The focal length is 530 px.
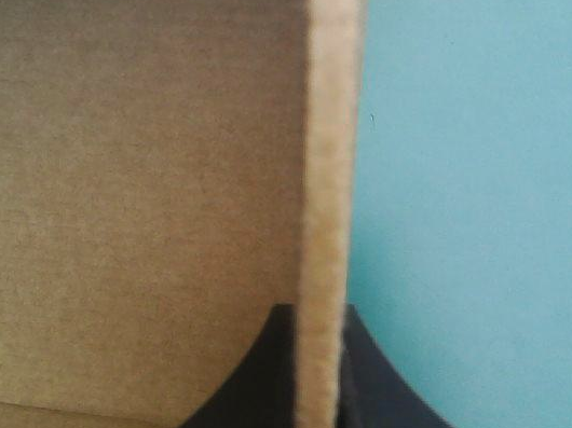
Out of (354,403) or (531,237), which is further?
(531,237)

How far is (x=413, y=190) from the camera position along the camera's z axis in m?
0.39

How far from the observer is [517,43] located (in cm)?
40.2

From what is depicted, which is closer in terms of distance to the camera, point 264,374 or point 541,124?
point 264,374

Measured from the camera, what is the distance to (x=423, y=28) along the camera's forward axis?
0.42m

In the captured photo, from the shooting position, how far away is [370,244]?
1.273 feet

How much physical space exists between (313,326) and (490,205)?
337 millimetres

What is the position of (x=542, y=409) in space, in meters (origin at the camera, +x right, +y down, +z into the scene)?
(0.164, 0.125, 0.342)

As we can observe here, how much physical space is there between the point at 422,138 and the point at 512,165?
67 mm

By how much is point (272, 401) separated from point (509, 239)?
330mm

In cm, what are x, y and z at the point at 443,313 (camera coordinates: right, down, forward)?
(10.9, 6.9, 36.7)

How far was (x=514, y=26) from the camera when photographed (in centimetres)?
40.5

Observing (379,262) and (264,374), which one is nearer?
(264,374)

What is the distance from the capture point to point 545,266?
36.1cm

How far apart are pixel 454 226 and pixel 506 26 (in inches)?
6.50

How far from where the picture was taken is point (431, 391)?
0.36m

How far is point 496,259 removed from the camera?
14.49 inches

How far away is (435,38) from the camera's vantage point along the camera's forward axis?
1.363 ft

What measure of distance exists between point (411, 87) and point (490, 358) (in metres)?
0.21

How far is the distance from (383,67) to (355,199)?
111 millimetres

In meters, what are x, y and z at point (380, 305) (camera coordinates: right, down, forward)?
(0.067, 0.065, 0.376)
